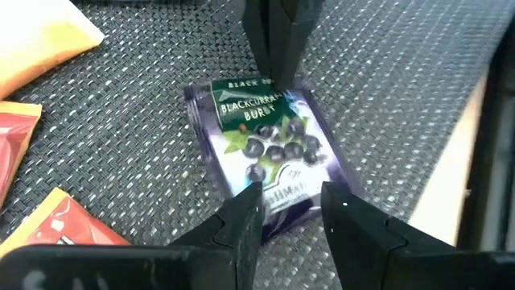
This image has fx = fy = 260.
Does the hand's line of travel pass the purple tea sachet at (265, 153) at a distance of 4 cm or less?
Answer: yes
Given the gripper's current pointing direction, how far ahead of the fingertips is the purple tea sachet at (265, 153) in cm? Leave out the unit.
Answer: 1.2
